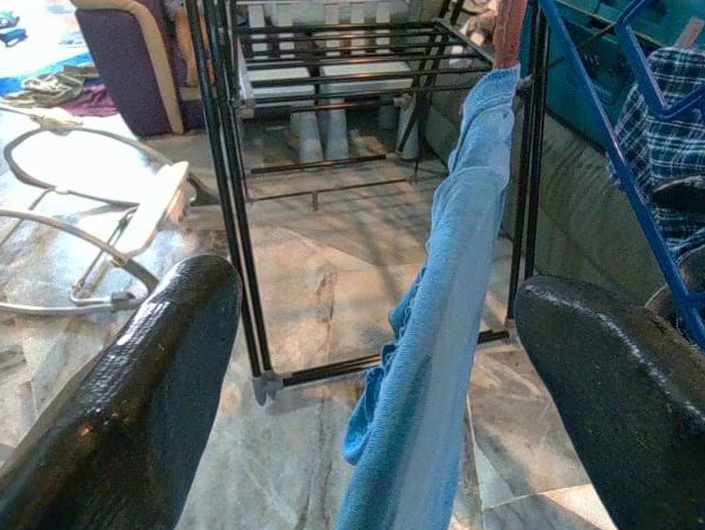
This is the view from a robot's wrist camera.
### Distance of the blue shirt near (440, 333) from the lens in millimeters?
147 mm.

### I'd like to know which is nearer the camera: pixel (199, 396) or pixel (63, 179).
Pixel (199, 396).

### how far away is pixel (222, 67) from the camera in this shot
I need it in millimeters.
608 mm.

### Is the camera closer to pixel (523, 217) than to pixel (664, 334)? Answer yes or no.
No.

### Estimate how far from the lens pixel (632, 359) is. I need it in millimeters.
66 mm.

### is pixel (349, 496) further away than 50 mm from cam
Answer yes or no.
Yes.

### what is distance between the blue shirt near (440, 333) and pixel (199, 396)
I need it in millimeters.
89 mm.

